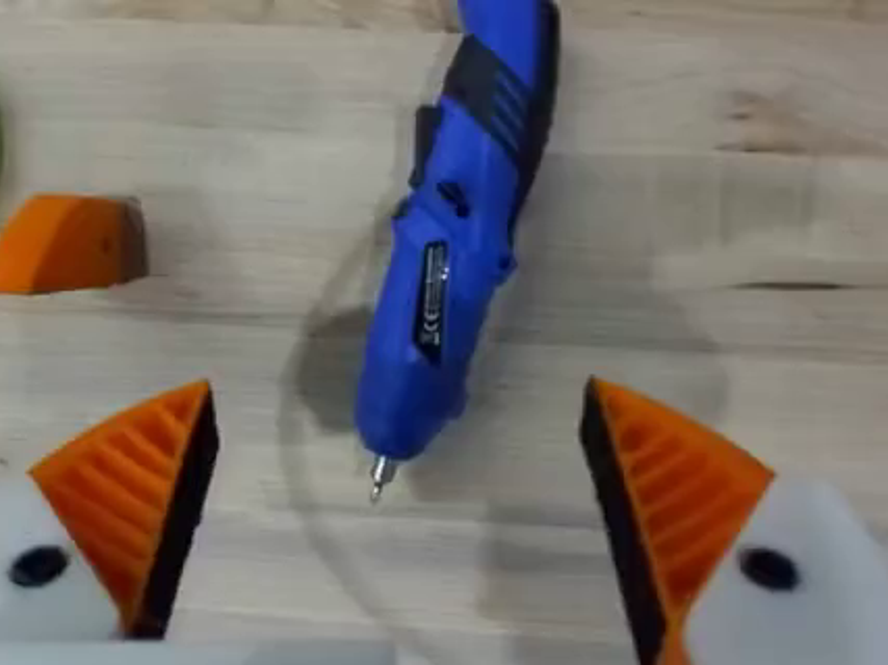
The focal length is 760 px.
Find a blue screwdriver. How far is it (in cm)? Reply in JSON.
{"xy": [483, 131], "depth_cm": 30.7}
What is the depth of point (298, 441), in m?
0.368
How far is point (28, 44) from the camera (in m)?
0.348
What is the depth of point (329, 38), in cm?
34.1
